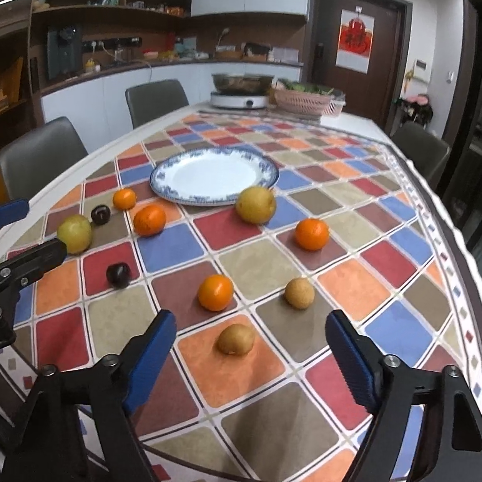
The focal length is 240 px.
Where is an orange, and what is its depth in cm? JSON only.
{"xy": [215, 292], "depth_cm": 19.6}
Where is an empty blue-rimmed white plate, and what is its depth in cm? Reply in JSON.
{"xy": [209, 175], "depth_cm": 39.1}
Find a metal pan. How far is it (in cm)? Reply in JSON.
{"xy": [241, 88], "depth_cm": 76.1}
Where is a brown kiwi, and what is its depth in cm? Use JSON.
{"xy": [236, 339], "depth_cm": 16.9}
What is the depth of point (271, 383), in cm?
16.3
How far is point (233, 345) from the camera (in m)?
0.169
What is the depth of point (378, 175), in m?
0.466
